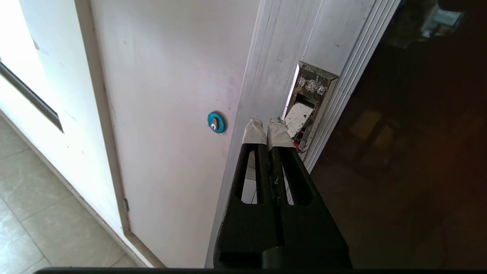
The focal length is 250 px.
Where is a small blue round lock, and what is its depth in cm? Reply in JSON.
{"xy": [217, 125], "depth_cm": 56.4}
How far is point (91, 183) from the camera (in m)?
1.25
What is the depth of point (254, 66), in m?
0.20
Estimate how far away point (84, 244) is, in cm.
127.0
